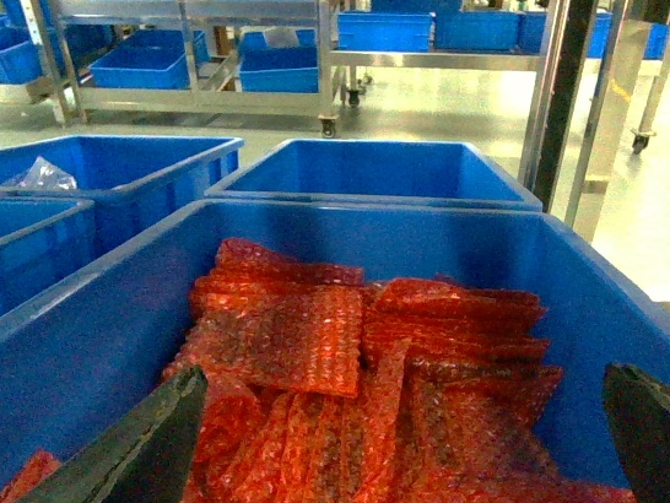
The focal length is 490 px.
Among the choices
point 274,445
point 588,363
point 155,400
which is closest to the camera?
point 155,400

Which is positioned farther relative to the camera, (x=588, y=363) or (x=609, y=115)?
(x=609, y=115)

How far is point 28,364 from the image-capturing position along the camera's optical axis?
25.1 cm

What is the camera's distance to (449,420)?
32.7cm

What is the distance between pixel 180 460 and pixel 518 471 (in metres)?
0.268

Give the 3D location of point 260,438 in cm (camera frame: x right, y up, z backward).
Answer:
(-4.2, -10.8, -28.0)

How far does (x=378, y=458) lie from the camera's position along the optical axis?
0.900 ft

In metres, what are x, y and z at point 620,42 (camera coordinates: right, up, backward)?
(0.360, 0.264, -0.620)

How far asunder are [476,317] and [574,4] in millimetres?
505

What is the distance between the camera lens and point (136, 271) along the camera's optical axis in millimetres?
352

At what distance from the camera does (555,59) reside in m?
0.695

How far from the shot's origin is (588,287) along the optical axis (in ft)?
1.135

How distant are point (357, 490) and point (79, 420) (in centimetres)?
16.5

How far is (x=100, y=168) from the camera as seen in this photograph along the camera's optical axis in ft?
3.358

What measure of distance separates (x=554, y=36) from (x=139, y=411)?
30.28 inches

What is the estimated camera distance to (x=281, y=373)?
33.8 cm

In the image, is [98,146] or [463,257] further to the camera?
[98,146]

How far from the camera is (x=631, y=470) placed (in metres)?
0.087

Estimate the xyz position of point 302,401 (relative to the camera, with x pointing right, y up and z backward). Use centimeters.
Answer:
(-2.1, -9.8, -31.8)

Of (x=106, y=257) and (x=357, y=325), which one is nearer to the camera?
(x=106, y=257)

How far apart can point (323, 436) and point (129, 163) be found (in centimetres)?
86.5

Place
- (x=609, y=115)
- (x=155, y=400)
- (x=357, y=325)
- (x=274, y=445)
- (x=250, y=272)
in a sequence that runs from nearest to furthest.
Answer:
(x=155, y=400), (x=274, y=445), (x=357, y=325), (x=250, y=272), (x=609, y=115)

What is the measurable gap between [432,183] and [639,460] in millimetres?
899
